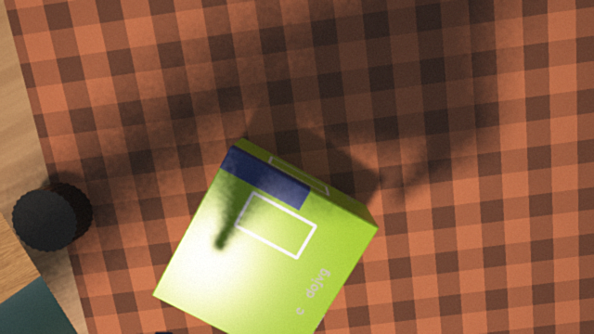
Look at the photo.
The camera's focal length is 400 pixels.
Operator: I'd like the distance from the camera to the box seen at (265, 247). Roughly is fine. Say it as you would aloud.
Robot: Two hundred twenty-eight millimetres.
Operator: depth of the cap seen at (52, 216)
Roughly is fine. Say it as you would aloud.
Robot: Two hundred fifty-three millimetres.
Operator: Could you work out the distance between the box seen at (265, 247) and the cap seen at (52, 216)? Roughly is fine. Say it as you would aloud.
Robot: One hundred forty millimetres.
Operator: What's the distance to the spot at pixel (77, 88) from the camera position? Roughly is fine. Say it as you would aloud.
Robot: Two hundred fifty-nine millimetres.
